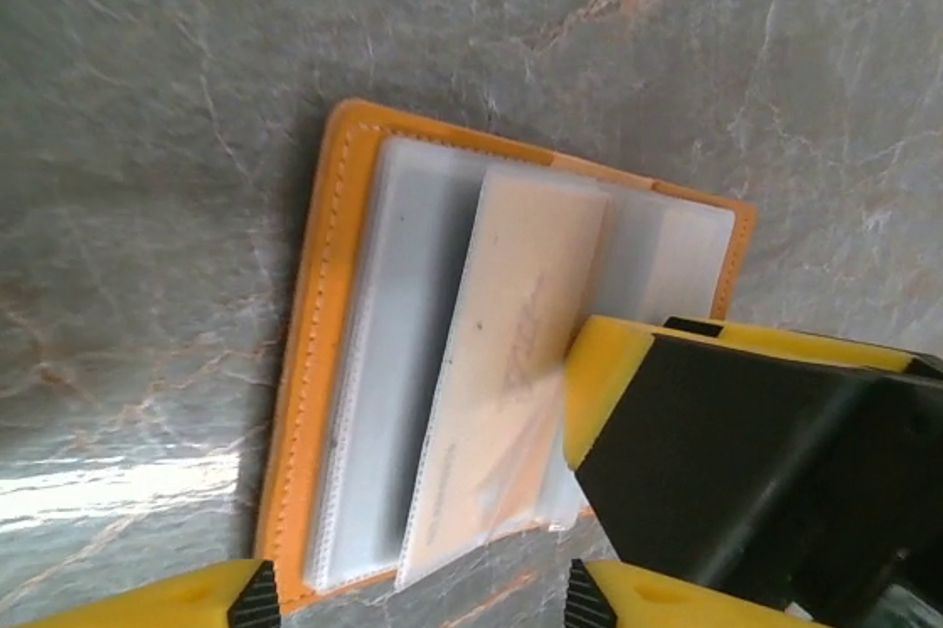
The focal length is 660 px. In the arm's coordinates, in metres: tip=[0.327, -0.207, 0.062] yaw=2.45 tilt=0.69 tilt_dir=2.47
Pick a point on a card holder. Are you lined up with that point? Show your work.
Card holder: pixel (303, 376)
Going straight down, the gripper lands at: (268, 449)
Gap right in the picture ~ 0.008 m
Gap up in the picture ~ 0.013 m
Picture right, in the arm's axes = (cos(yaw), sin(yaw)) = (cos(2.45), sin(2.45)) = (-0.770, 0.638)
Picture up, in the arm's axes = (-sin(yaw), cos(yaw)) = (-0.638, -0.770)
Move = gap right * picture right + gap up * picture up = 0.008 * (-0.770, 0.638) + 0.013 * (-0.638, -0.770) = (-0.014, -0.005) m
Goal = tip + move = (0.327, -0.207) + (-0.014, -0.005) = (0.313, -0.212) m
Length of the move = sqrt((-0.014)**2 + (-0.005)**2) = 0.015 m
Lined up (within 0.02 m)? 0.015 < 0.02, so yes
